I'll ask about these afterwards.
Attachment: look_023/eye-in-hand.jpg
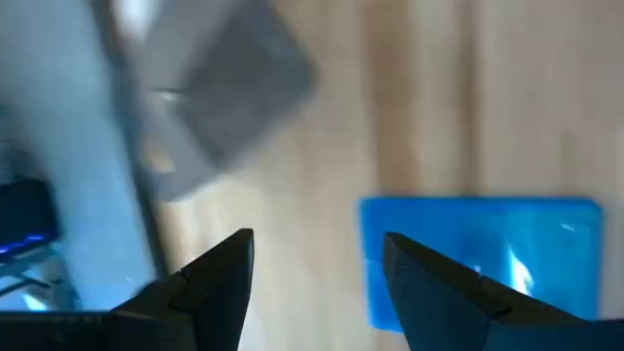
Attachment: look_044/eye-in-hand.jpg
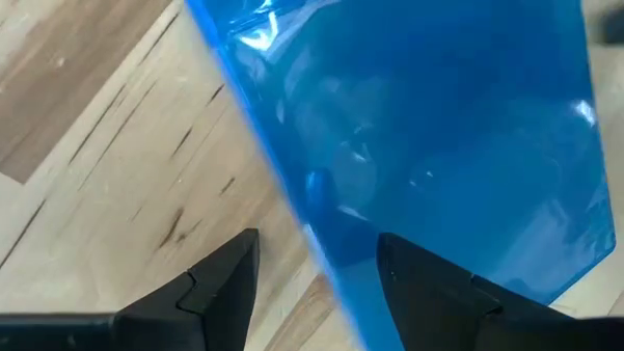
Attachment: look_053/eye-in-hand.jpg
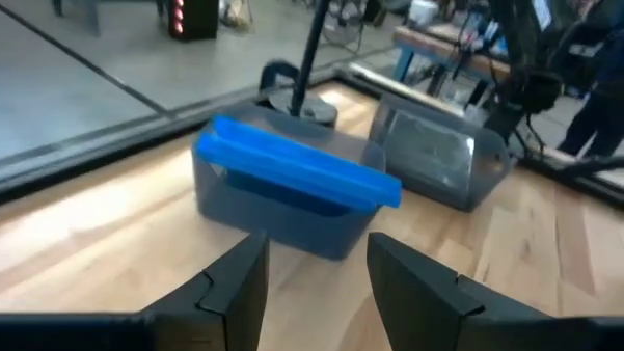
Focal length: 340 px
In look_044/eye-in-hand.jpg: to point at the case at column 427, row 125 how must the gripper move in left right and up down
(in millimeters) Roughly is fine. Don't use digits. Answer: right thirty-nine millimetres, then up thirty-six millimetres
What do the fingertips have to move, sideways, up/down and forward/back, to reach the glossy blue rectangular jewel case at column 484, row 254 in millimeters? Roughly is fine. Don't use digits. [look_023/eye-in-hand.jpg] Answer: right one hundred forty-five millimetres, then down eighty-seven millimetres, then forward one hundred forty-three millimetres
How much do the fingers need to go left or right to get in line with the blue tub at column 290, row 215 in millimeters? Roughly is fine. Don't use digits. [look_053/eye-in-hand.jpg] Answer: left fifteen millimetres
